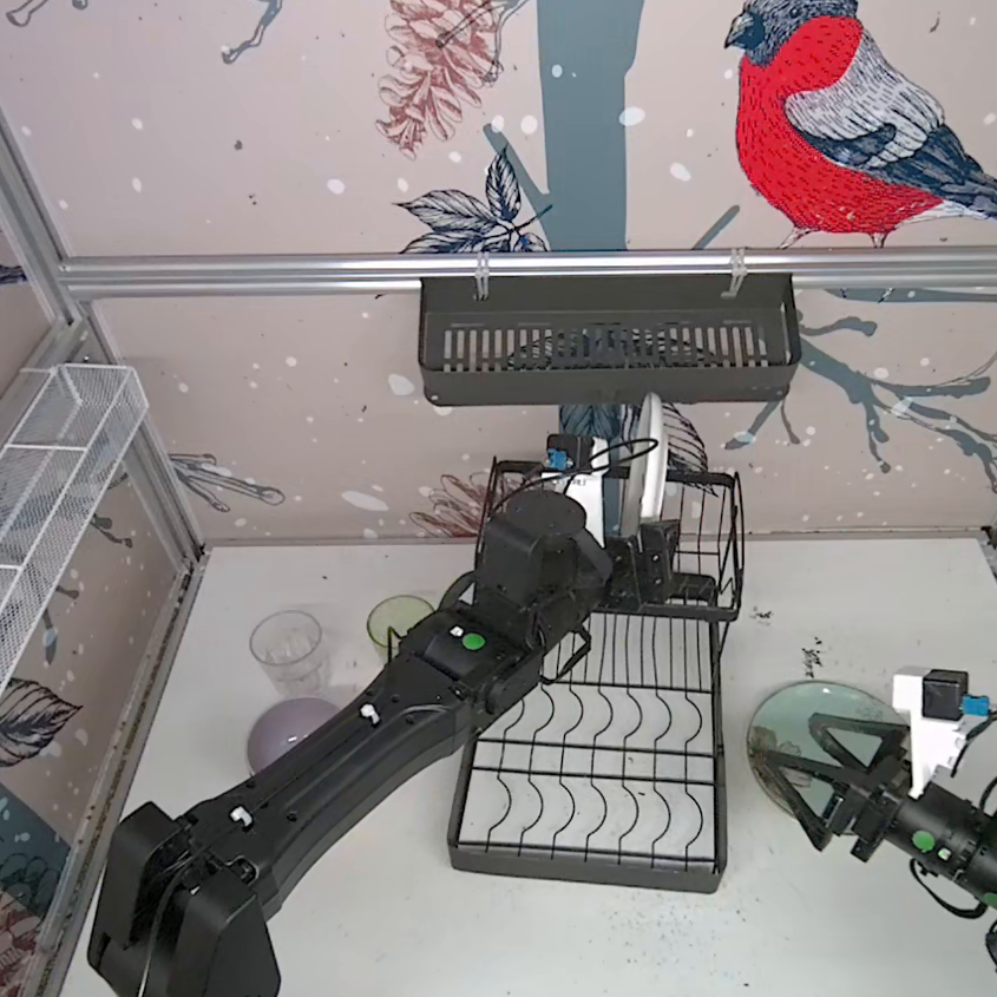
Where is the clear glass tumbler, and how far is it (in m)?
(287, 645), 1.081 m
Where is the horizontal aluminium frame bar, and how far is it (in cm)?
(439, 266), 93.9 cm
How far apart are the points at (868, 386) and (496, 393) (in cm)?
49.9
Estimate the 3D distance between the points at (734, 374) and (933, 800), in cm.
51.5
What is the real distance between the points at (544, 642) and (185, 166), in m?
0.68
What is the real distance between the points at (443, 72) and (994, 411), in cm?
77.7
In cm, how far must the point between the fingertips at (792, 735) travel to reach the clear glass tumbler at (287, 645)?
65.4
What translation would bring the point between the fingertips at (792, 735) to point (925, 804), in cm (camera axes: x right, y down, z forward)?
7.7, 4.0, -7.4
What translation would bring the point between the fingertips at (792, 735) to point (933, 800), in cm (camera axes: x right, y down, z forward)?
8.4, 3.7, -7.3
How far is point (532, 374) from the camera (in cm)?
107.8
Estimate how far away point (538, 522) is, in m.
0.58
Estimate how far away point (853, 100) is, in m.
0.85
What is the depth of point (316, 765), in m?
0.50
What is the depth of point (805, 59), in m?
0.83
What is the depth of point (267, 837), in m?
0.46
